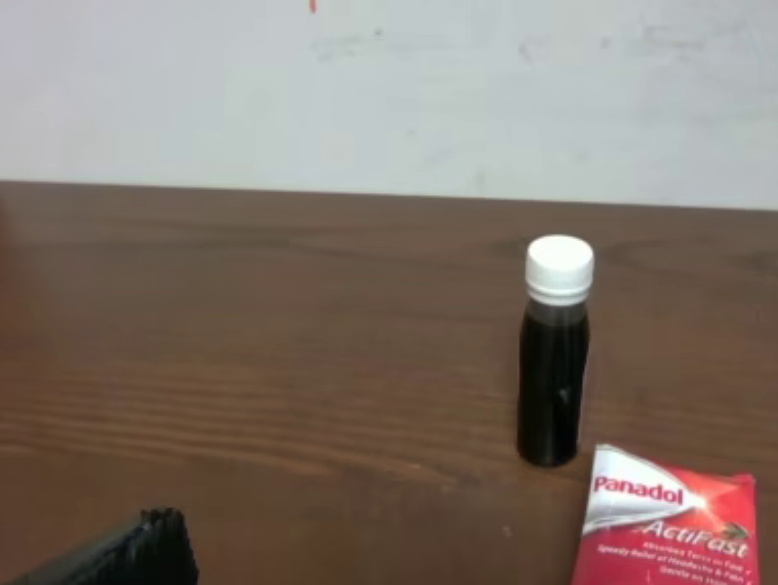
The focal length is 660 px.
Q1. Suppose the white cap at pixel (559, 257) and a cup placed at the exact middle of the image trade positions. Which way does the white cap at pixel (559, 257) travel, right or left?
A1. Left

Q2. To slip past the white cap at pixel (559, 257) without contact, should the gripper travel along the left or right part of the frame?
A2. Left

